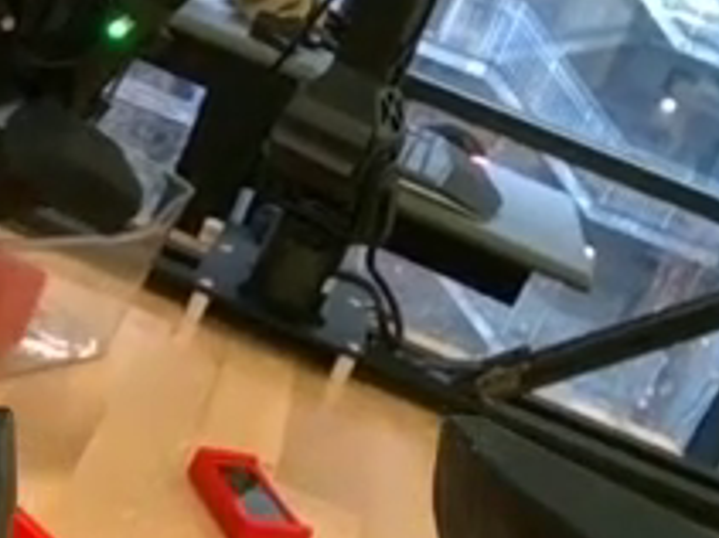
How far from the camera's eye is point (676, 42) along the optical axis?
3.356 metres

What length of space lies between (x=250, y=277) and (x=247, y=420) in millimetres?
182

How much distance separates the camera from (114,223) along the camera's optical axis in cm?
47.4

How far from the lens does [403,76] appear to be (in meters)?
0.752

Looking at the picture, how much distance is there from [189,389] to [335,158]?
0.625ft

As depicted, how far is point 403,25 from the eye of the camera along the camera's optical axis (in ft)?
2.350

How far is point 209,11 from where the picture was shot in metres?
1.278

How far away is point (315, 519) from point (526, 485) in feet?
1.559

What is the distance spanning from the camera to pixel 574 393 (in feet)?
3.020

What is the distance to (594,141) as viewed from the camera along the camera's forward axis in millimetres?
3431

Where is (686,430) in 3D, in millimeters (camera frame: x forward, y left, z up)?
(3660, -967, -496)

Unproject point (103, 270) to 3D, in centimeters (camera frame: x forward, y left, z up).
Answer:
(56.2, 13.3, -0.1)

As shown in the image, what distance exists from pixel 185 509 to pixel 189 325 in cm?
24.2

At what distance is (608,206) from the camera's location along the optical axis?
3469 mm

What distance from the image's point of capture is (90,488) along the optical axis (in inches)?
18.87

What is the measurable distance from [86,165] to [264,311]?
0.318 meters

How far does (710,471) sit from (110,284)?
504 millimetres

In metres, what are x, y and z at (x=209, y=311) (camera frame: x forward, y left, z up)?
(0.767, 0.106, -0.030)
